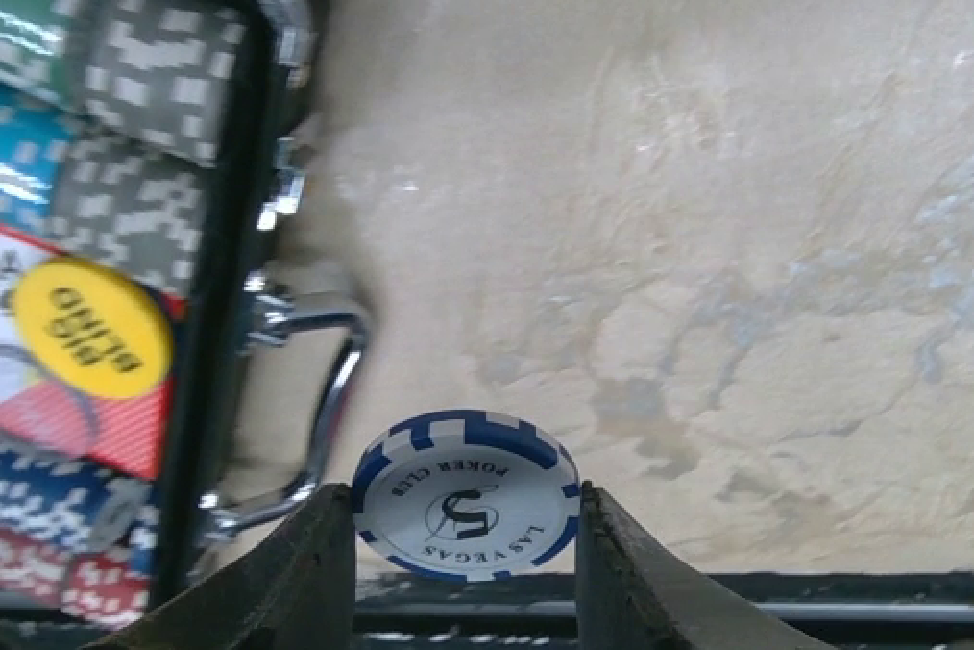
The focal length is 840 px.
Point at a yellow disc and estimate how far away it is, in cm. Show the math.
Pixel: (95, 329)
Endpoints: (13, 289), (168, 366)
Size in pixels = sqrt((168 - 13)^2 + (366 - 289)^2) = 173 px
Physical size ≈ 5.1 cm
Depth = focal length * physical size / size in pixels = 840 * 5.1 / 173 = 24.8 cm
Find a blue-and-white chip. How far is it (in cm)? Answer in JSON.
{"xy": [467, 477], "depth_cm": 13.8}
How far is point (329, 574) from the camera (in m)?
0.115
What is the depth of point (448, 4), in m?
0.213
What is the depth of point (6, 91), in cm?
21.4
